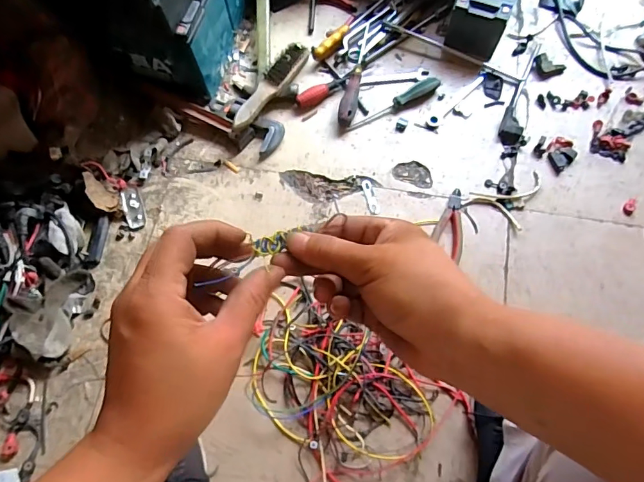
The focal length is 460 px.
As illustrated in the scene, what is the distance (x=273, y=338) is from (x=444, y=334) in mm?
498

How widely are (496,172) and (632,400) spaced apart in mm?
639

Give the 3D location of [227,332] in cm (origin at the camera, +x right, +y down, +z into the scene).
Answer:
(-5.2, 5.0, 25.0)

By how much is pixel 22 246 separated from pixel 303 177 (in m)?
0.46

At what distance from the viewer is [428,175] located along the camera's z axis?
0.80 meters

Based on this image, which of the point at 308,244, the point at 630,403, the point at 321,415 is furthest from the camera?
the point at 321,415

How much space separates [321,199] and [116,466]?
2.022ft

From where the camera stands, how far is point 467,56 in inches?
34.86

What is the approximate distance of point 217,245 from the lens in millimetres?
271

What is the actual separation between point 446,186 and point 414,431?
15.77 inches

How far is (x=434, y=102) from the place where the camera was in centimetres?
85.4

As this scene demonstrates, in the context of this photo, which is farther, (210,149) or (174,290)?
(210,149)

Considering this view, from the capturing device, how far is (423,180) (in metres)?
0.80

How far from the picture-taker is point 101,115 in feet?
2.69

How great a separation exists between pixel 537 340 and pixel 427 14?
2.856ft

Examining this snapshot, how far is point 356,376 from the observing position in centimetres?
65.5

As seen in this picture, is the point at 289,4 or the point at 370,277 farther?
the point at 289,4

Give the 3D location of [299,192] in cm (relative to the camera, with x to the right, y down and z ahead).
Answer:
(-4.0, -8.5, 80.8)

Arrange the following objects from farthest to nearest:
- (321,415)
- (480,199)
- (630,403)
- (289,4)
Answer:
(289,4) → (480,199) → (321,415) → (630,403)

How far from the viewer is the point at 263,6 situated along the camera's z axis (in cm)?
89.3

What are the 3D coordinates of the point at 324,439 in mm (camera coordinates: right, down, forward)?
(3, 283, 654)

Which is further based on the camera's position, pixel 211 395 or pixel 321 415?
pixel 321 415

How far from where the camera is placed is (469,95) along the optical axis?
0.86 metres
